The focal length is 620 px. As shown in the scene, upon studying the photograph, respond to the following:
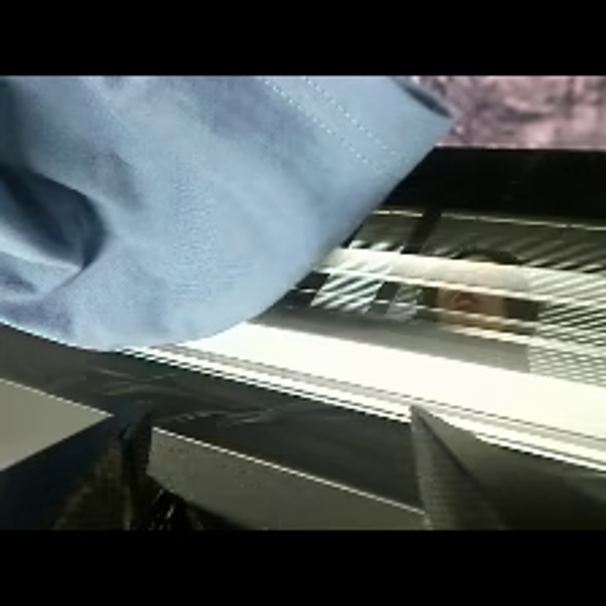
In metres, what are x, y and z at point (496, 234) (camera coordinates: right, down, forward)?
(0.070, -0.031, 0.185)

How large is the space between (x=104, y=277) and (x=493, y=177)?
0.553ft

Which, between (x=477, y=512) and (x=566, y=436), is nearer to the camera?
(x=477, y=512)

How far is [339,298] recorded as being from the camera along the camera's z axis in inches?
9.30

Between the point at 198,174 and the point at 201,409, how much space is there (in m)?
0.145

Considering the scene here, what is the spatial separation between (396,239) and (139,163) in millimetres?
89

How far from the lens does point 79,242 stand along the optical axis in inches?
10.10

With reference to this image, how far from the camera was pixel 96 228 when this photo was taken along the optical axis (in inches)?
9.91

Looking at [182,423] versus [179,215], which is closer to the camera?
[179,215]

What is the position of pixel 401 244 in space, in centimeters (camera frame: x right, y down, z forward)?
(4.6, -3.0, 20.4)

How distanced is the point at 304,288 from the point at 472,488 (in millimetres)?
113

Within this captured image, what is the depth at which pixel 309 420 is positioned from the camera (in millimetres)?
282

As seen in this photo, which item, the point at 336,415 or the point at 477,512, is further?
the point at 336,415

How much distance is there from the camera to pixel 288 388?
292mm

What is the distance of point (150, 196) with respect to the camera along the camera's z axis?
21.7 cm

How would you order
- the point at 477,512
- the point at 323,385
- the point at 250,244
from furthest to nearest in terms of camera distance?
the point at 323,385 > the point at 250,244 > the point at 477,512

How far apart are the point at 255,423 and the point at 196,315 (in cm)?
6.8

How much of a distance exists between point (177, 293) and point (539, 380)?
140 mm

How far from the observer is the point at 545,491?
134 millimetres

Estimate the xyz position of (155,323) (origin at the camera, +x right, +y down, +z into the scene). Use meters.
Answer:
(-0.046, -0.006, 0.268)

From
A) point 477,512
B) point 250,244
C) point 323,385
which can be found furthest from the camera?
point 323,385

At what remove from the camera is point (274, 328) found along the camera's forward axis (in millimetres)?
267

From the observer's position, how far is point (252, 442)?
28.6cm
